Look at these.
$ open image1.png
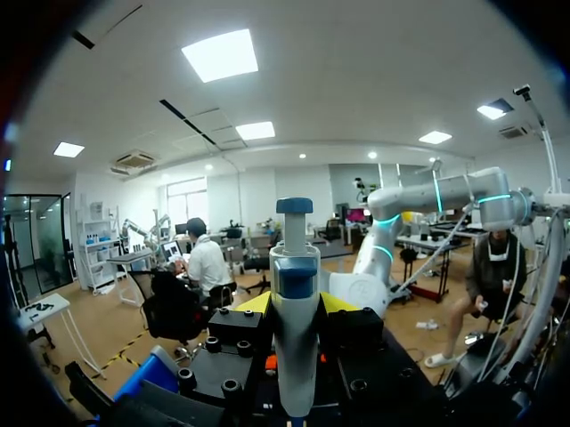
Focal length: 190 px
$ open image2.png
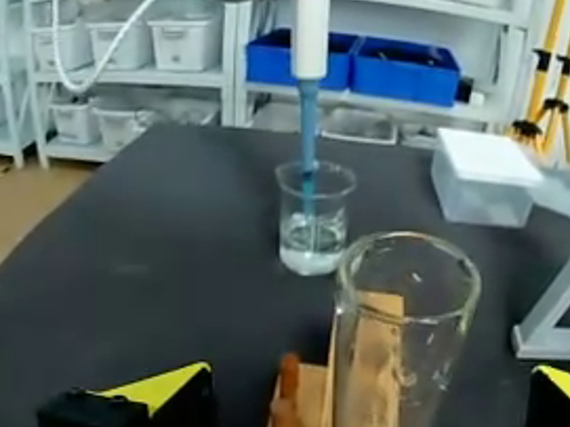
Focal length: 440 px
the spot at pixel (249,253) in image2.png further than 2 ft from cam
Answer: Nope
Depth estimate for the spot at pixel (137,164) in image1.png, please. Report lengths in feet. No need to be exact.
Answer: 9 ft
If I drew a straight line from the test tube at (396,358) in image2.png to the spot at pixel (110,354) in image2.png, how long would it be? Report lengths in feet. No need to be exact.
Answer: 1 ft
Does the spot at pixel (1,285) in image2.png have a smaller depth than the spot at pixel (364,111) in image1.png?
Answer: Yep
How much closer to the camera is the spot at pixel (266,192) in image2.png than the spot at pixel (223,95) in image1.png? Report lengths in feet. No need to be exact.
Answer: 4 ft
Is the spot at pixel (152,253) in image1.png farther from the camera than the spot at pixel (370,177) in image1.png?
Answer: Nope
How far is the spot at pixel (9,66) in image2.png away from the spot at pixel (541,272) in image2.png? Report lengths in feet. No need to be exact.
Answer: 9 ft
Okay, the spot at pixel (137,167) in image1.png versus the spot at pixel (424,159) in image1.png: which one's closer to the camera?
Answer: The spot at pixel (137,167) in image1.png
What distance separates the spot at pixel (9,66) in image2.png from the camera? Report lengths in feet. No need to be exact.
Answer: 7 ft
